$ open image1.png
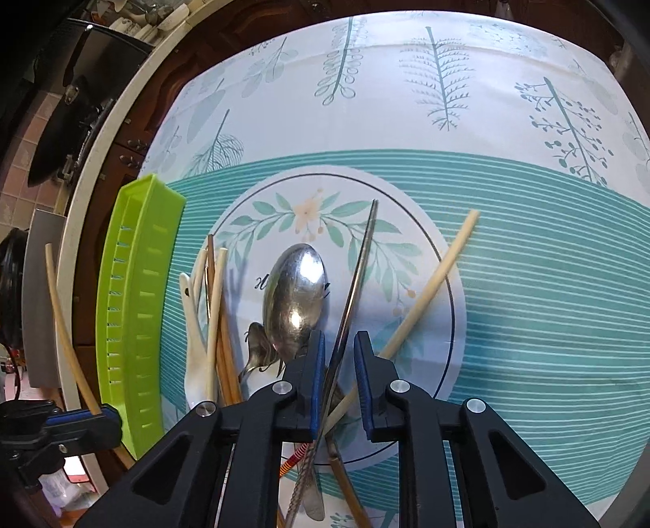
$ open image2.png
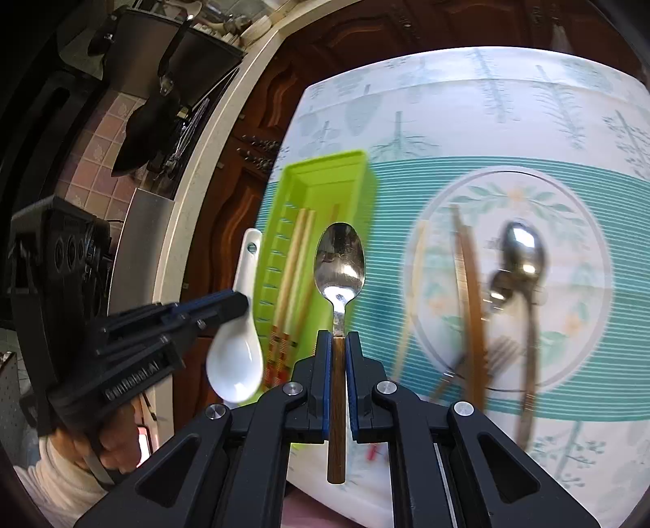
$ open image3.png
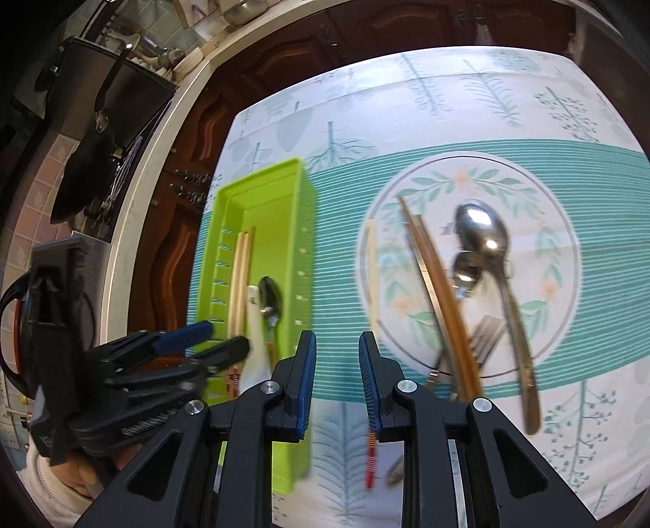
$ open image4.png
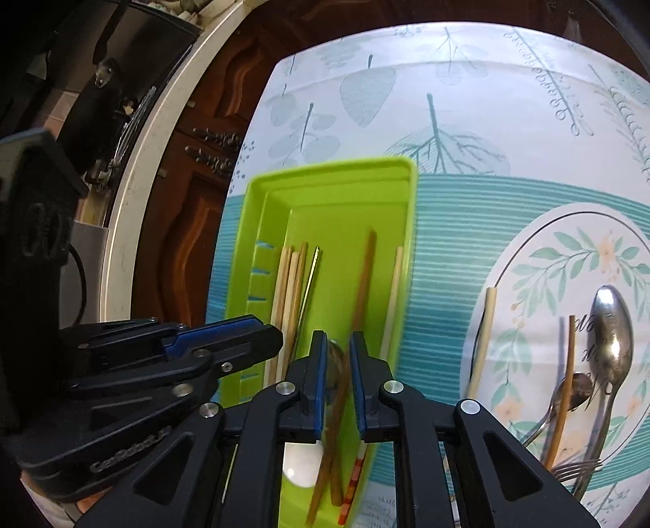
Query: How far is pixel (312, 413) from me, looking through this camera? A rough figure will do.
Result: 72 mm
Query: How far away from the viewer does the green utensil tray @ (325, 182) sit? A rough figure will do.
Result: 151 mm
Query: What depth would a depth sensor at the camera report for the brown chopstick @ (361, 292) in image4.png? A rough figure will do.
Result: 164 mm
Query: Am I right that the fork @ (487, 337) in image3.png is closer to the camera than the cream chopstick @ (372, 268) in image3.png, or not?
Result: Yes
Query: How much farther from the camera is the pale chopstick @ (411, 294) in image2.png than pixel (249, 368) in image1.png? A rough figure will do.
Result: 66 mm
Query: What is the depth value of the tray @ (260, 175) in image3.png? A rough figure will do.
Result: 233 mm
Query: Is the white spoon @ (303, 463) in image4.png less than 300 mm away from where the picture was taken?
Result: Yes
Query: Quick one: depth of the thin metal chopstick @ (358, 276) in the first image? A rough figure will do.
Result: 134 mm
